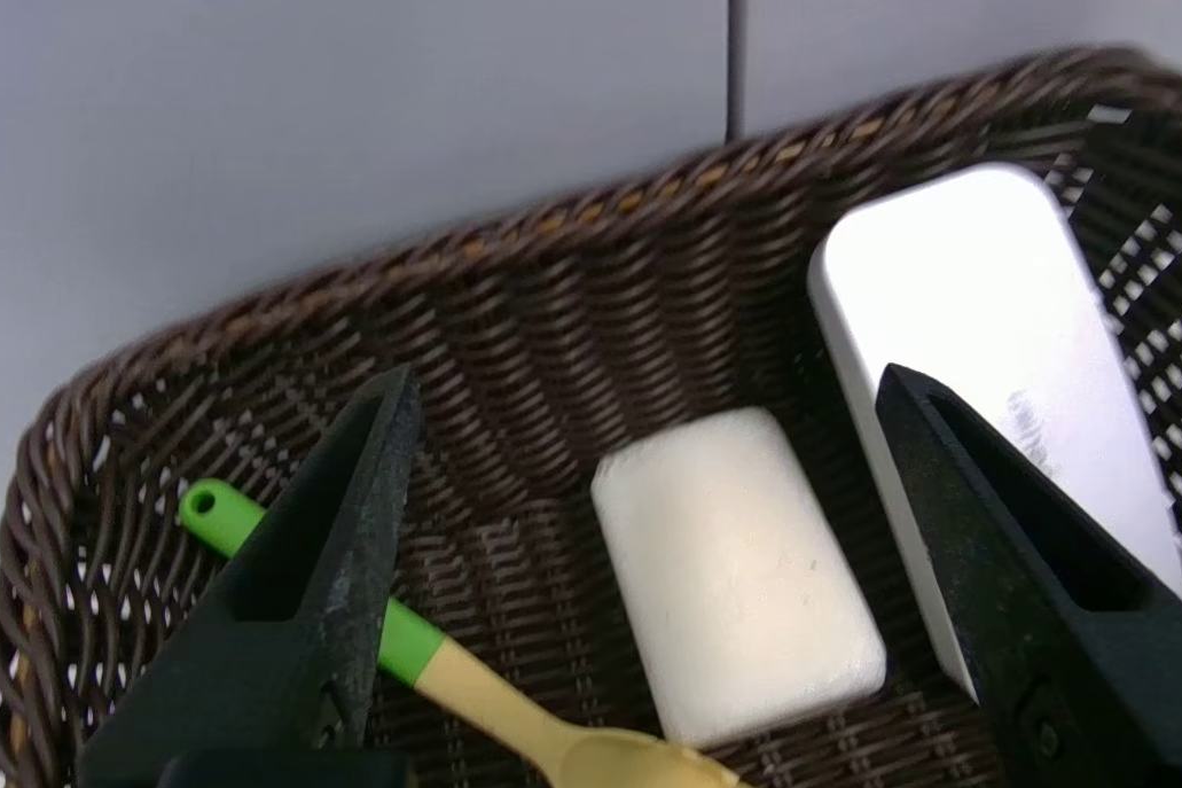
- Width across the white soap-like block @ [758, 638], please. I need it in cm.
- 6.3 cm
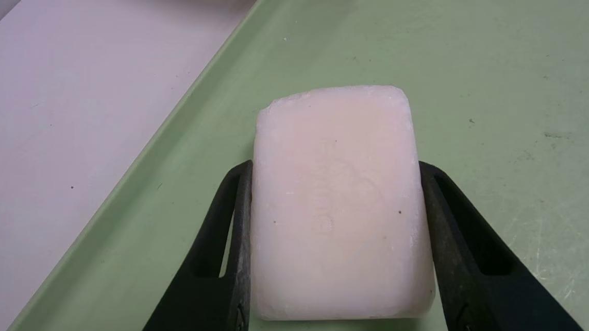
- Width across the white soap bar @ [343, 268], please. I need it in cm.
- 5.5 cm
